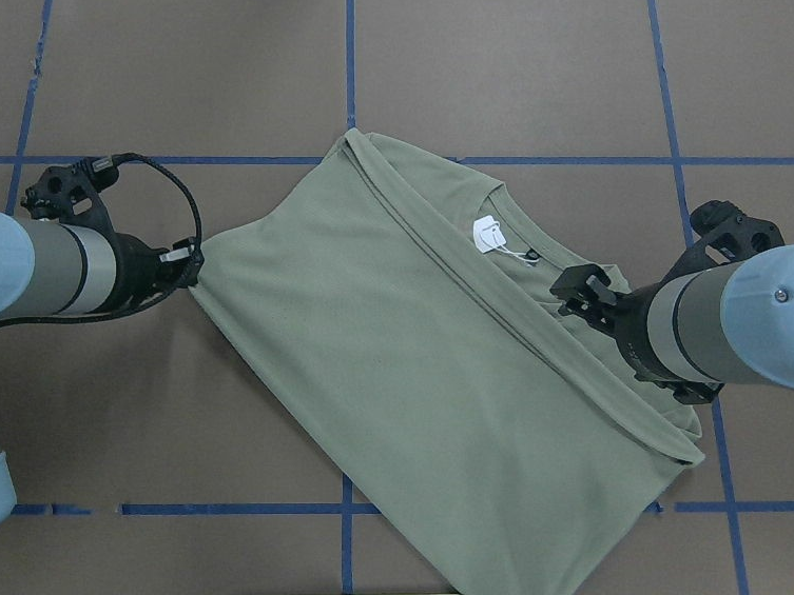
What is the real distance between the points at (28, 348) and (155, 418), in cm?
16.6
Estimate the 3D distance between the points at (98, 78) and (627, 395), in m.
0.739
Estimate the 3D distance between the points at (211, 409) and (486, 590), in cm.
33.5
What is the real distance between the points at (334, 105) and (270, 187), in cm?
13.7
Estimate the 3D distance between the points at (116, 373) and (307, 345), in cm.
21.0
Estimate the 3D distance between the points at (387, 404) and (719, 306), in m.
0.432
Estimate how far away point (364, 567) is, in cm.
73.6
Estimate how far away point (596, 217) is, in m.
0.878
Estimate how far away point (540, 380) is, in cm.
79.8
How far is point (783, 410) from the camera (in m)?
0.796
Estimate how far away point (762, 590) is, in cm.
73.4
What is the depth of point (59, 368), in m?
0.803
